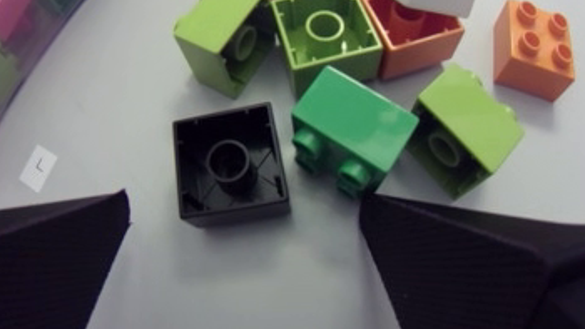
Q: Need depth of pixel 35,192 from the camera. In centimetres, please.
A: Maybe 13.3 centimetres.
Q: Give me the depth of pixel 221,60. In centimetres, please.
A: 11.6 centimetres.
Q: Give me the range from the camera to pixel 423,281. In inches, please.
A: Depth: 3.3 inches.
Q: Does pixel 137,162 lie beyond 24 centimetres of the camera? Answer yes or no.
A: no
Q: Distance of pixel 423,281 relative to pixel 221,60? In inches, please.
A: About 3.5 inches.
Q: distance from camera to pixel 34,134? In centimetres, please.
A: I'd say 14.1 centimetres.
